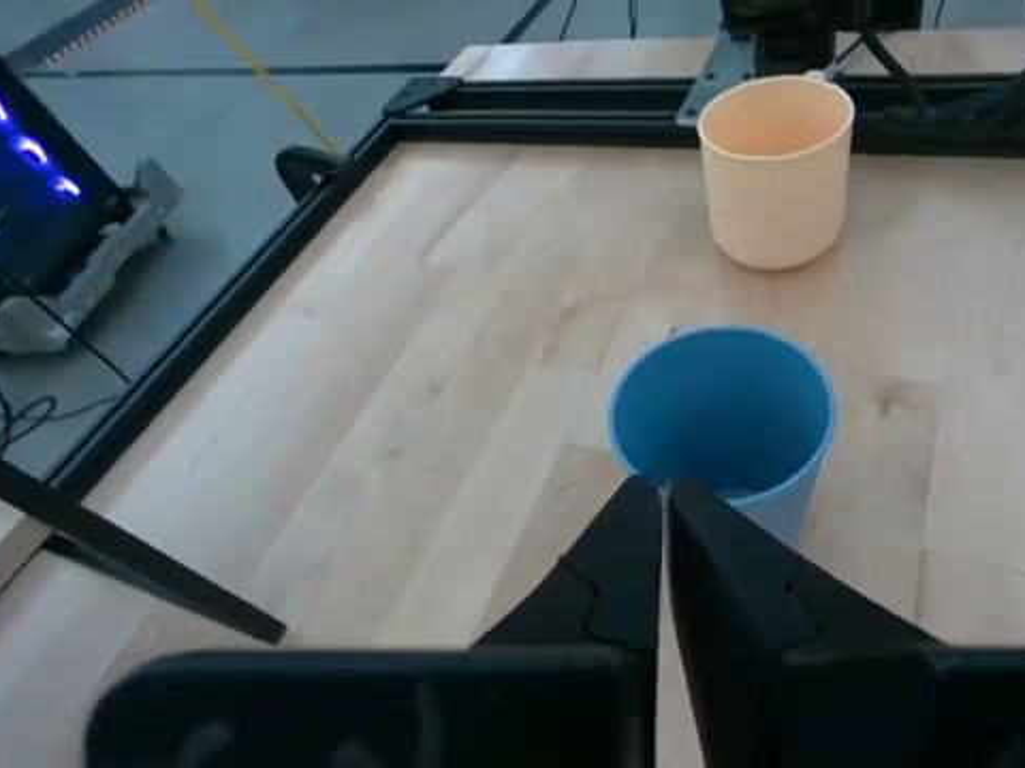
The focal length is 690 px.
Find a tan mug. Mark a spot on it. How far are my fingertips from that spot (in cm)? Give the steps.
Where the fingertips would meet: at (662, 510), depth ≈ 11.0 cm
Tan mug: at (776, 124), depth ≈ 42.3 cm
Ahead = object depth - fingertip depth = 42.3 - 11.0 = 31.3 cm
Right of the fingertips ≈ 9.9 cm
Down from the fingertips ≈ -18.2 cm
Straight-line distance = √(ahead² + right² + down²) = √(31.3² + 9.9² + (-18.2)²) = 37.5 cm
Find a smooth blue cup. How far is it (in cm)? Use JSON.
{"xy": [724, 397], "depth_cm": 29.6}
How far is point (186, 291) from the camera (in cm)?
211.3
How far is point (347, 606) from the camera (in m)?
0.354
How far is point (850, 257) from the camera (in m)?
0.436
